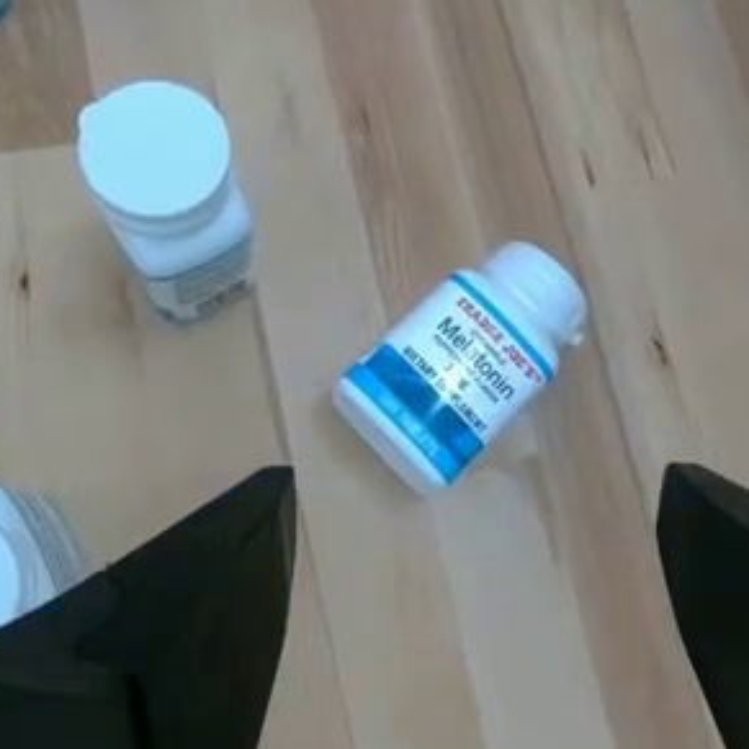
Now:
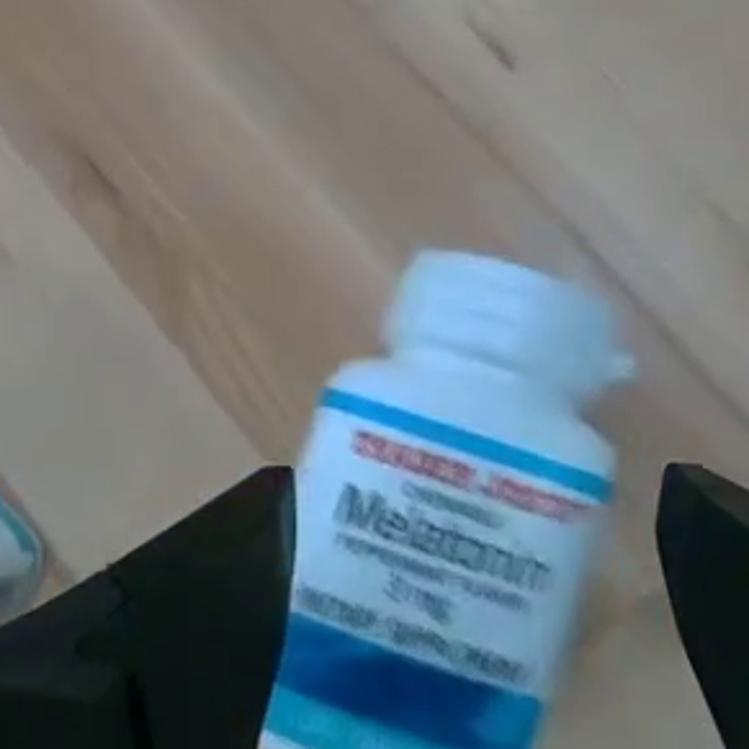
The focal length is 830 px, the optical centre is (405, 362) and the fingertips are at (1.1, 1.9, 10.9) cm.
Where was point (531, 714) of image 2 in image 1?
[478, 447]
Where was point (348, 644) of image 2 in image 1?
[416, 377]
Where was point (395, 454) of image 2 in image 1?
[473, 313]
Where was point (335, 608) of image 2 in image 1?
[418, 360]
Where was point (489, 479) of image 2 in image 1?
[508, 345]
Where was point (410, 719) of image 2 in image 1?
[428, 421]
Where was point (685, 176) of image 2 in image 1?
[644, 278]
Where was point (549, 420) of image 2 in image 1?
[540, 338]
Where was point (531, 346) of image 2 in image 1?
[549, 304]
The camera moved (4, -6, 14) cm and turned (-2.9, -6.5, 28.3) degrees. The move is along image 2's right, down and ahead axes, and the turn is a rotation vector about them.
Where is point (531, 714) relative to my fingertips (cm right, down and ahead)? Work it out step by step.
In image 1: (478, 447)
Lens distortion: small
Corrected for the turn = (478, 447) rotated by (2.9, 6.5, -28.3) degrees = (592, 339)
Parallax in y = 339 - 714 = -375 px
Pixels from centre = 339 - 362 = -23 px
Depth = (focal length * move down - pixels from centre * move ahead) / parallax = (830 * (-6) - (-23) * 14) / (-375) = (-4980 - (-322)) / (-375) = -4658 / (-375) = 12.4 cm
Right of the camera = (x - centre x) * depth / focal length = (531 - 405) * 12.4 / 830 = 1.9 cm
Down from the camera = (y - centre y) * depth / focal length = (714 - 362) * 12.4 / 830 = 5.3 cm
Offset = (right, down, depth) - fingertips = (1.9, 5.3, 12.4) - (1.1, 1.9, 10.9) = (0.8, 3.4, 1.5) cm
Between the fingers? no
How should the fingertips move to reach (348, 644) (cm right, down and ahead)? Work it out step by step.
In image 1: (416, 377)
Lens distortion: small
Corrected for the turn = (416, 377) rotated by (2.9, 6.5, -28.3) degrees = (503, 307)
Parallax in y = 307 - 644 = -337 px
Pixels from centre = 307 - 362 = -55 px
Depth = (focal length * move down - pixels from centre * move ahead) / parallax = (830 * (-6) - (-55) * 14) / (-337) = (-4980 - (-770)) / (-337) = -4210 / (-337) = 12.5 cm
Right of the camera = (x - centre x) * depth / focal length = (348 - 405) * 12.5 / 830 = -0.9 cm
Down from the camera = (y - centre y) * depth / focal length = (644 - 362) * 12.5 / 830 = 4.2 cm
Offset = (right, down, depth) - fingertips = (-0.9, 4.2, 12.5) - (1.1, 1.9, 10.9) = (-2.0, 2.3, 1.6) cm
Between the fingers? no
